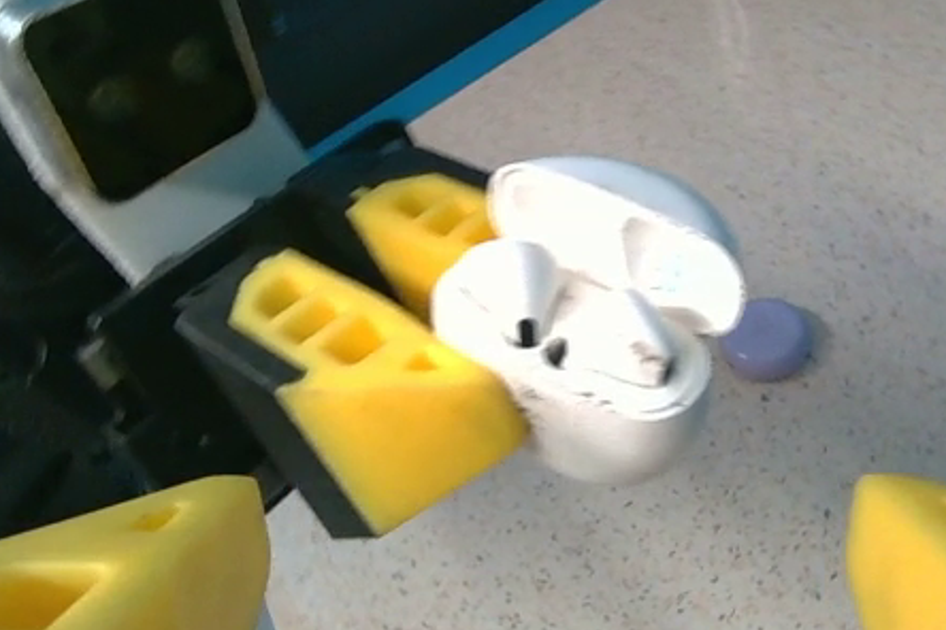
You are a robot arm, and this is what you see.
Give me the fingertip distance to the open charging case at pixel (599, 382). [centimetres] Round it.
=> I'd put it at 3cm.
